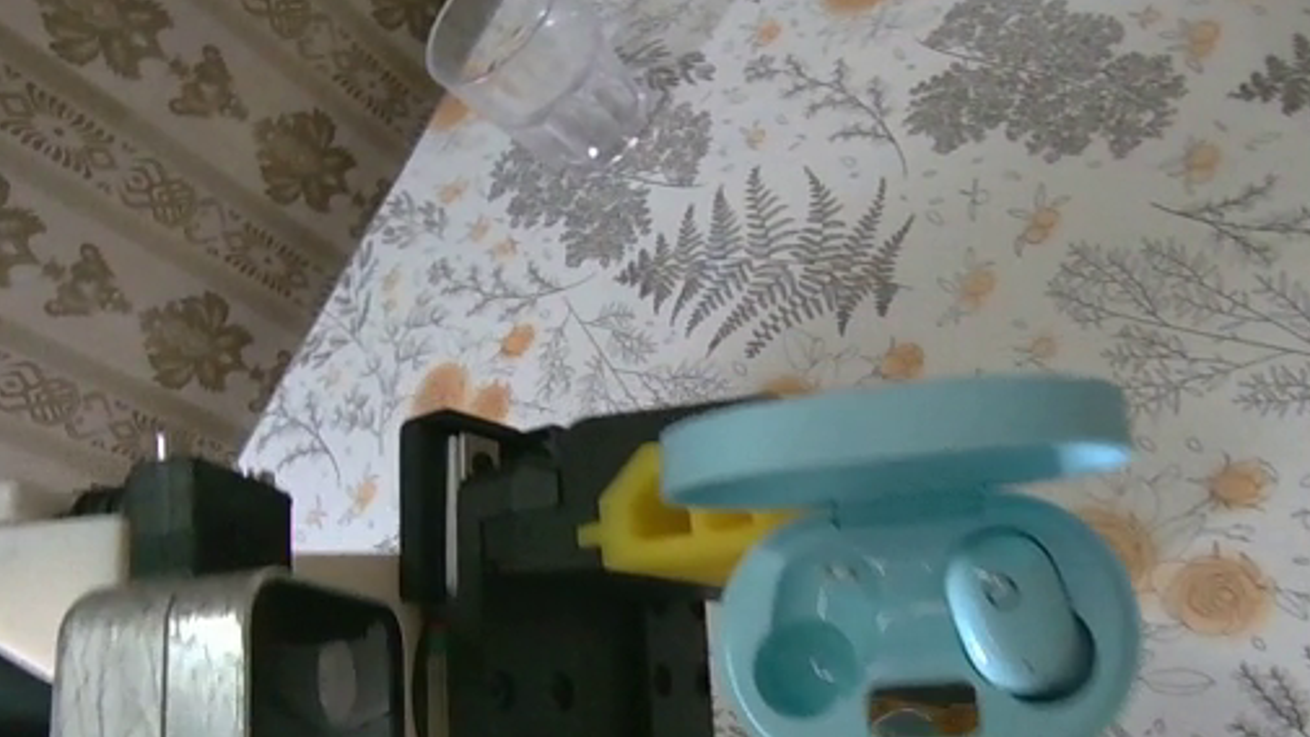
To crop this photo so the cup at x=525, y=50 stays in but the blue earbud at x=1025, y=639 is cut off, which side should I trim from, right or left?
right

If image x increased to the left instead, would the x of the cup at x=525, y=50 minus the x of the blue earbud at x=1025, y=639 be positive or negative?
positive

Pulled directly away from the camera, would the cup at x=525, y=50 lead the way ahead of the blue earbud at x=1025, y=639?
yes

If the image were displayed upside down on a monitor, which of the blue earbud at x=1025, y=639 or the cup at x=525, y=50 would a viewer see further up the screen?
the blue earbud

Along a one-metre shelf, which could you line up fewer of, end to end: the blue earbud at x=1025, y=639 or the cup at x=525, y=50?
the cup

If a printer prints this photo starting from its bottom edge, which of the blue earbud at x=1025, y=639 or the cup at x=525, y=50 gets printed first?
the blue earbud

